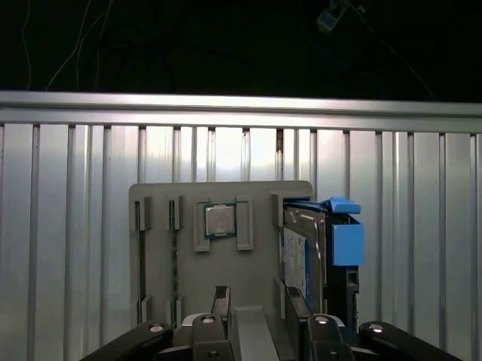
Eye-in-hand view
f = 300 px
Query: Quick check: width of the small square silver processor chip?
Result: Looks like 0.032 m.
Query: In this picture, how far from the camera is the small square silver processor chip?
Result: Depth: 0.328 m.
